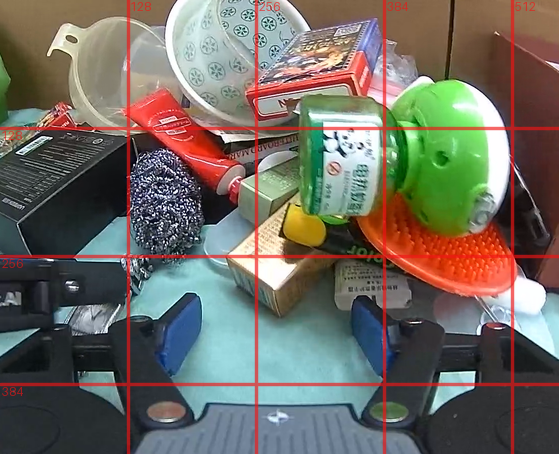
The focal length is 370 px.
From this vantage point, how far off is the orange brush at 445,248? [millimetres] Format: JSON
{"estimate_mm": 146}

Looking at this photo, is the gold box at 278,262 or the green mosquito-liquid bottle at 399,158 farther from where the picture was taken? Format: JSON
{"estimate": "gold box"}

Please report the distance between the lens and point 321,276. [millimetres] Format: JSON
{"estimate_mm": 191}

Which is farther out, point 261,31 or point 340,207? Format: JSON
{"estimate": "point 261,31"}

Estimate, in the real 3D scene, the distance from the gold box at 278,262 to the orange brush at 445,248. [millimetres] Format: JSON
{"estimate_mm": 72}

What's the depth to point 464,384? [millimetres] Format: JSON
{"estimate_mm": 124}

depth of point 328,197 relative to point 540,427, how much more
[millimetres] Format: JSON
{"estimate_mm": 83}

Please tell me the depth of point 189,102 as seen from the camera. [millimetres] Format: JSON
{"estimate_mm": 251}

